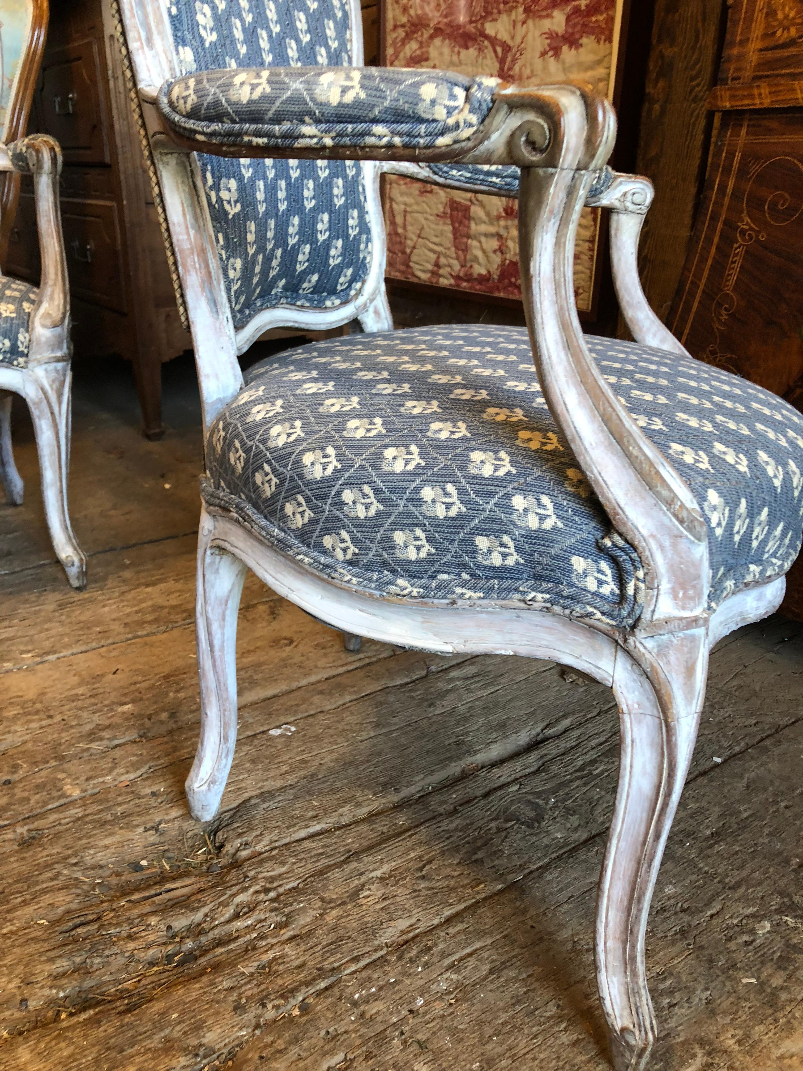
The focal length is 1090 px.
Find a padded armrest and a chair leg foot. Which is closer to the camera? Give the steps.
Padded armrest: pixel (328, 108), depth ~ 73.8 cm
Chair leg foot: pixel (215, 671), depth ~ 110.8 cm
Depths: 73.8 < 110.8
Closer: padded armrest
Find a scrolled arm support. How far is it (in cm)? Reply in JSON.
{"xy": [547, 244], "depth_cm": 74.9}
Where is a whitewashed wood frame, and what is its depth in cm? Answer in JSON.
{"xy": [593, 435], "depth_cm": 75.6}
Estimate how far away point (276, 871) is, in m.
1.161
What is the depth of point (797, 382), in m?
1.460
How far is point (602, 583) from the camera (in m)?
0.764
